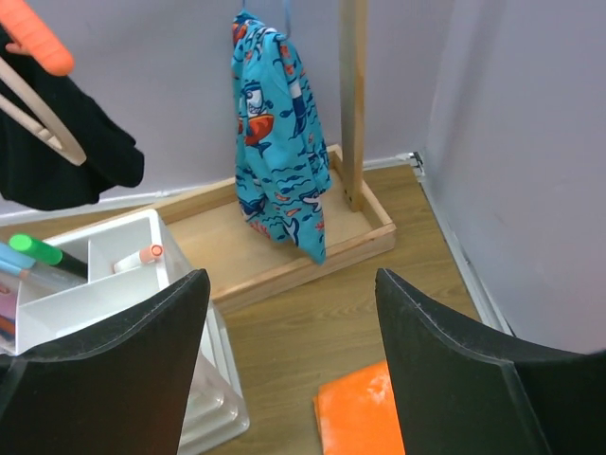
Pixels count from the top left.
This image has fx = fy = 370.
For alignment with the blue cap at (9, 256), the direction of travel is left.
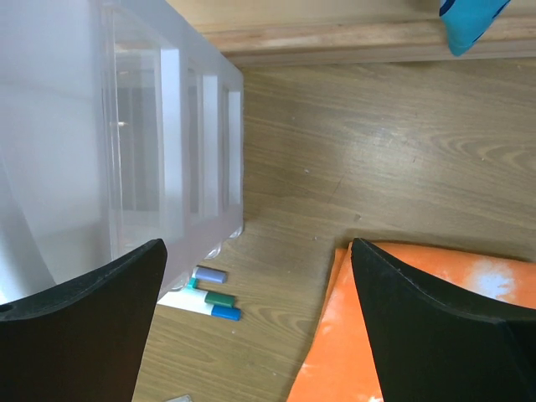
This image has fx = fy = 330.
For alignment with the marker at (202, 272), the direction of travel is left.
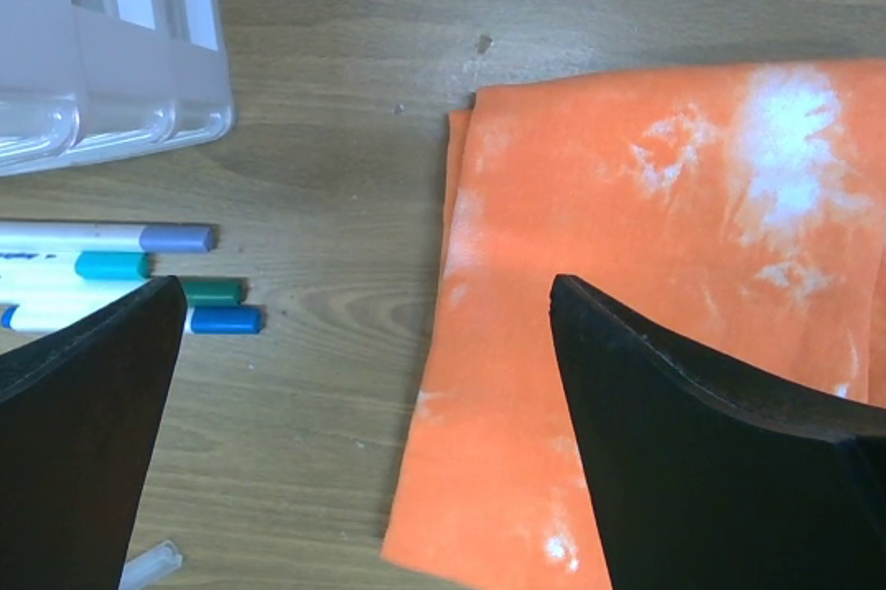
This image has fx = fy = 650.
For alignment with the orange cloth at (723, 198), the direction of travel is right.
